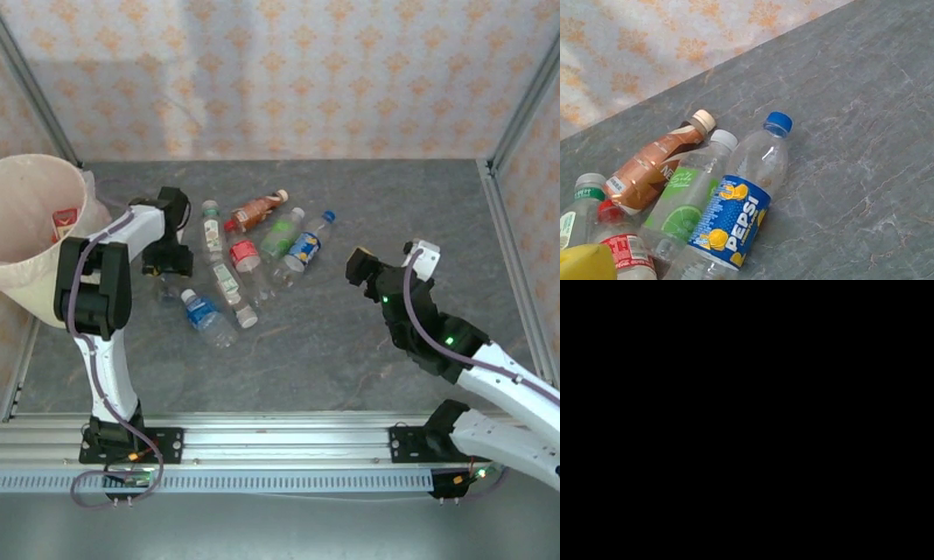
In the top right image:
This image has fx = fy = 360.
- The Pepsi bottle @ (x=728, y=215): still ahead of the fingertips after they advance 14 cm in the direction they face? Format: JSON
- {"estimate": true}
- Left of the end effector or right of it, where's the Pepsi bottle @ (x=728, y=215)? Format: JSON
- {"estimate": "left"}
